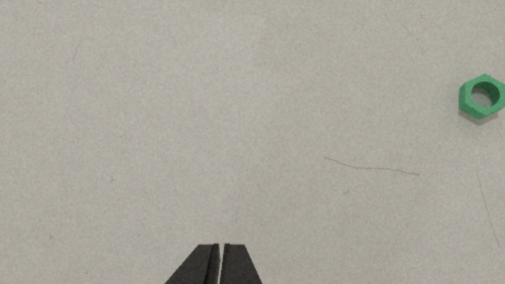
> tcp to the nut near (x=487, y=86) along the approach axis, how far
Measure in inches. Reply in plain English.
Depth-wise, along the approach, the nut near (x=487, y=86) lies in front of the fingers by 2.6in.
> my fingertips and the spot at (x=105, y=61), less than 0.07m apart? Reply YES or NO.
NO
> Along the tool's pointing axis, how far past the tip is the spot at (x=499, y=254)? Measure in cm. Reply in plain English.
The along-axis distance from the fingertips to the spot at (x=499, y=254) works out to 3.3cm.
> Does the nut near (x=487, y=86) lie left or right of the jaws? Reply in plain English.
Measured against the claw, the nut near (x=487, y=86) lies right.
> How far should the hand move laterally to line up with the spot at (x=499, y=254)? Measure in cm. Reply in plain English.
To line the gripper up with the spot at (x=499, y=254), it needs to move 8.4cm right.
